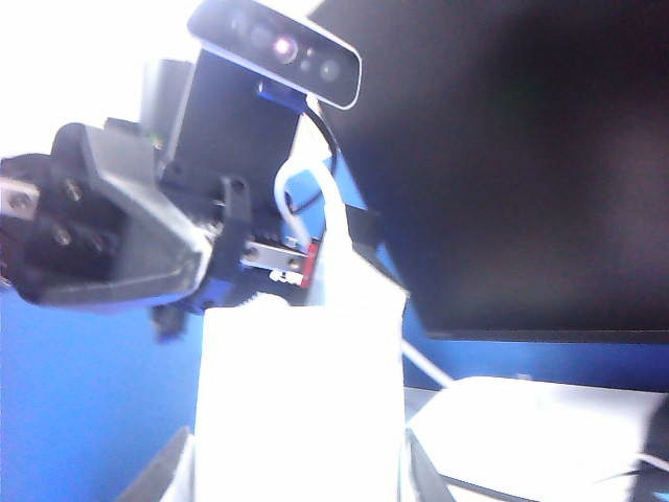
is the spot at pixel (415, 269) more distant from the lens than the spot at pixel (285, 278)
True or false?
=> True
At what distance from the camera does the spot at pixel (545, 439) appear? (Unit: cm)
=> Roughly 51.5 cm
depth of the spot at pixel (110, 195)
(Unit: cm)
=> Roughly 14.2 cm
Tell me the distance between the spot at pixel (197, 460) and the spot at pixel (254, 59). (Unit: cm)
=> Roughly 14.3 cm
Measured from the camera, is the spot at pixel (461, 307) farther than the spot at pixel (197, 460)? True or false?
=> True
What depth does the camera see the spot at pixel (254, 59) at? (Unit: cm)
=> Roughly 18.1 cm
